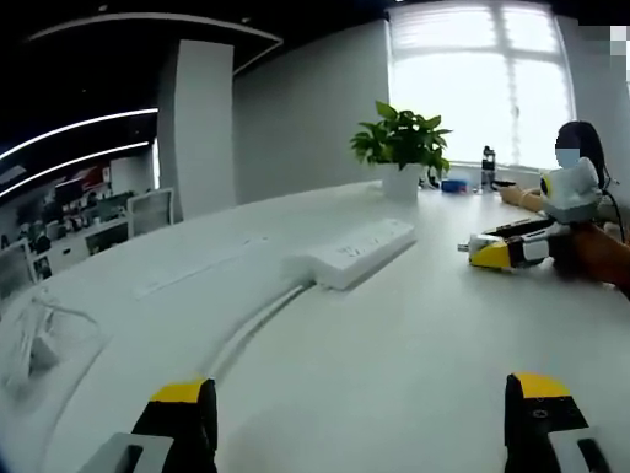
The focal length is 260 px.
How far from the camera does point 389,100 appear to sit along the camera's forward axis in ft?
7.110

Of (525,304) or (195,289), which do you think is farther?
(195,289)

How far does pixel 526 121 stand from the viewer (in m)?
1.483

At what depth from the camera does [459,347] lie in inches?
6.07

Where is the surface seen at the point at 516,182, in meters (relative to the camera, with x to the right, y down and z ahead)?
(1.625, -0.498, 1.643)

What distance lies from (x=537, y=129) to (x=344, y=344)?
2.406 metres

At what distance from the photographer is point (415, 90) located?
2.058 m

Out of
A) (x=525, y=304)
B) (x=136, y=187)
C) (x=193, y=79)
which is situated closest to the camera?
(x=525, y=304)

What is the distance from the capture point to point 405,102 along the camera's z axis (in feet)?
7.072

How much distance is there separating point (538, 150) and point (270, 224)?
7.311 feet

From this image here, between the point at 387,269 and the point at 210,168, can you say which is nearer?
the point at 387,269

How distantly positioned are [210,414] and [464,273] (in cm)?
29.0

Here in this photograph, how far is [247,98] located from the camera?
10.656ft

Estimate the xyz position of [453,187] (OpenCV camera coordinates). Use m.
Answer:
(0.600, -0.229, 1.015)

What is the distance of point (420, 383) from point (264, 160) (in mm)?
3395

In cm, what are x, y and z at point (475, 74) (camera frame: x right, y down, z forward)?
(132.3, -149.3, 164.2)

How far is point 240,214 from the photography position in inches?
31.42

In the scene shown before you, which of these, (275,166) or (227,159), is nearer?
(227,159)

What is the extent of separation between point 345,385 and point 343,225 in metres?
0.416

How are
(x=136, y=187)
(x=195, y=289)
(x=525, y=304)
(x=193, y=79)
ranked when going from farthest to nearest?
(x=136, y=187), (x=193, y=79), (x=195, y=289), (x=525, y=304)

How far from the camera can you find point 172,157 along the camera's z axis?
7.696ft

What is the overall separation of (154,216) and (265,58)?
103.12 inches

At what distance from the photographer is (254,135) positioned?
3.282 metres
